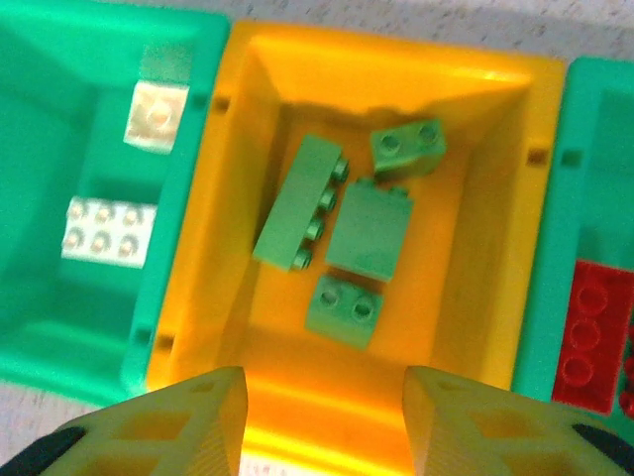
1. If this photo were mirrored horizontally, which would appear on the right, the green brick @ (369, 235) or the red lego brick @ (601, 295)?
the green brick
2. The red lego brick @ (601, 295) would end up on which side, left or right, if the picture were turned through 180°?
left
